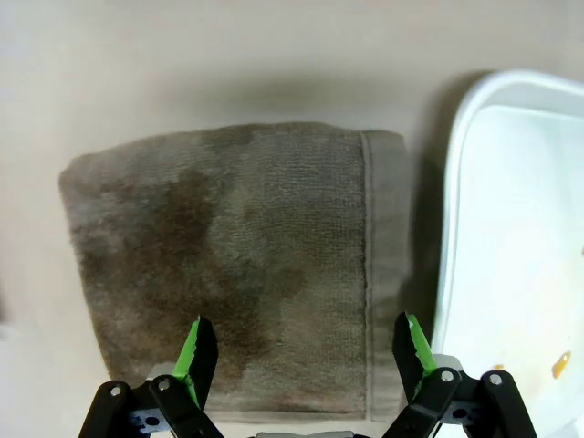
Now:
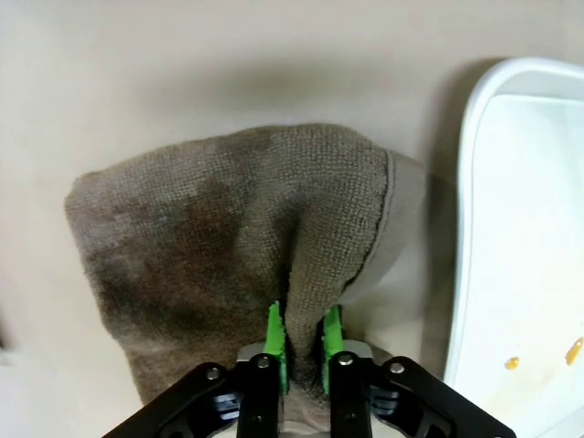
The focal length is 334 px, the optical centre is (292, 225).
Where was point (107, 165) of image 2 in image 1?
[100, 148]
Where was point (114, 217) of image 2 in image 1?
[101, 195]
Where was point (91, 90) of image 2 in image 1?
[92, 79]
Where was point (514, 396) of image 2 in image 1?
hidden
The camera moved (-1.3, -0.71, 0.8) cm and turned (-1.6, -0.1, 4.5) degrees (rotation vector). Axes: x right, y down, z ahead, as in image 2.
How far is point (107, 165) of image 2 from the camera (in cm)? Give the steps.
In image 1: (100, 148)
Lens distortion: too large to triangulate
Estimated depth ≈ 13.6 cm
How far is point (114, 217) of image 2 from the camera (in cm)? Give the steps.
In image 1: (101, 195)
Lens distortion: too large to triangulate
Estimated depth ≈ 13.3 cm
